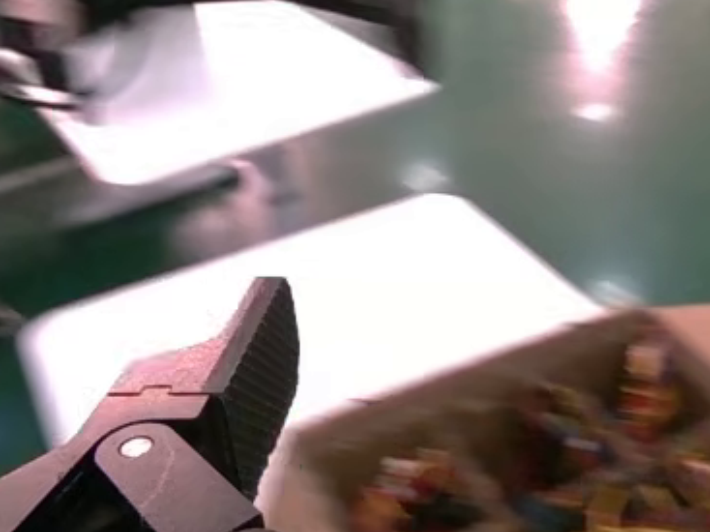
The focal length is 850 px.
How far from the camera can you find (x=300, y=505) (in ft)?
1.46

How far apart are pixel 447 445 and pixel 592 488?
3.38 inches

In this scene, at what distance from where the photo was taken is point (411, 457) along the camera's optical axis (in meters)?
0.50

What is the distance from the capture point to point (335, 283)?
104.5cm

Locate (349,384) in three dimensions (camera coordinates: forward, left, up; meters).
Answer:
(0.901, 0.002, -0.124)

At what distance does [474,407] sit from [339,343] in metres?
0.45

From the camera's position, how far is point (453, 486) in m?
0.46

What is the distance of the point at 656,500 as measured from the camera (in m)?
0.42

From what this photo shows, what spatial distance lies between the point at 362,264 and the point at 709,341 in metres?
0.60

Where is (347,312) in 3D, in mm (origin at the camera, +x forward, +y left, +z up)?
(998, 5, -54)

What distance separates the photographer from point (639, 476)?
43.3cm

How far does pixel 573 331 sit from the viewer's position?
1.721 ft

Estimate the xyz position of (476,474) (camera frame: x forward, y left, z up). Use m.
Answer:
(0.460, -0.068, -0.115)

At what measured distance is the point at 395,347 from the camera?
940 mm

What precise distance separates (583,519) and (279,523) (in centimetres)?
16.1

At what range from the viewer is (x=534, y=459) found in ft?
1.67
